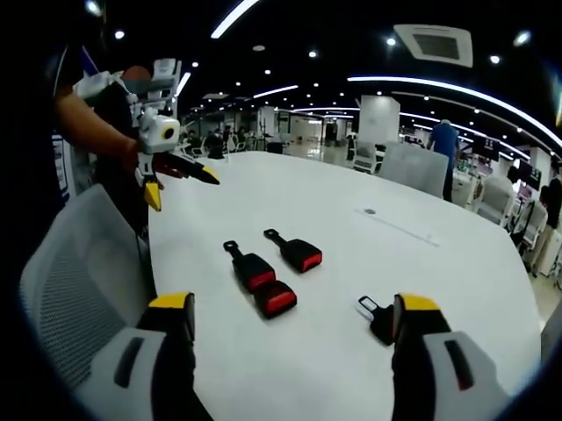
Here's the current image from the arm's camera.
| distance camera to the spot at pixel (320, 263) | 334 mm. |
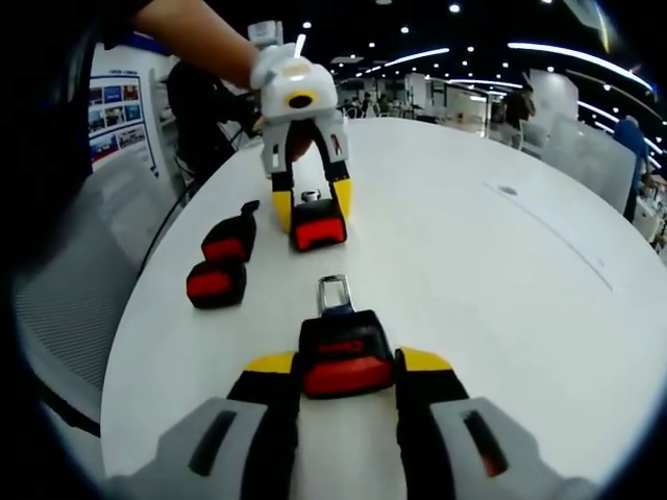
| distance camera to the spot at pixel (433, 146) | 553 mm. |
